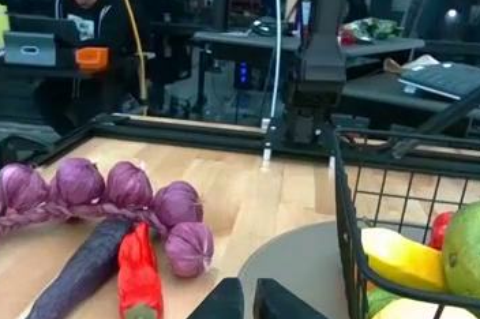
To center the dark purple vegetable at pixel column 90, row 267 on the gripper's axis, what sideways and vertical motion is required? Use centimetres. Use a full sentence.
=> The sideways and vertical offset from the gripper's axis to the dark purple vegetable at pixel column 90, row 267 is 11.7 centimetres to the left and 12.1 centimetres down.
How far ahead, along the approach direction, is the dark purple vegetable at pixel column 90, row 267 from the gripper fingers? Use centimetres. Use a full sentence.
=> The axial distance from the jaws to the dark purple vegetable at pixel column 90, row 267 is 26.2 centimetres.
